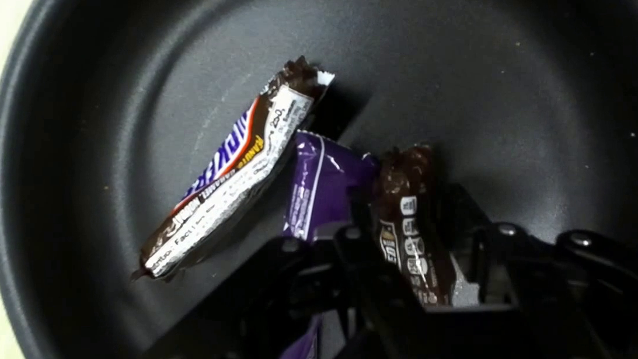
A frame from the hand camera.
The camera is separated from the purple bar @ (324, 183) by 0.173m.
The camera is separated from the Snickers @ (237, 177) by 0.191m.
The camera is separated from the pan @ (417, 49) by 0.194m.
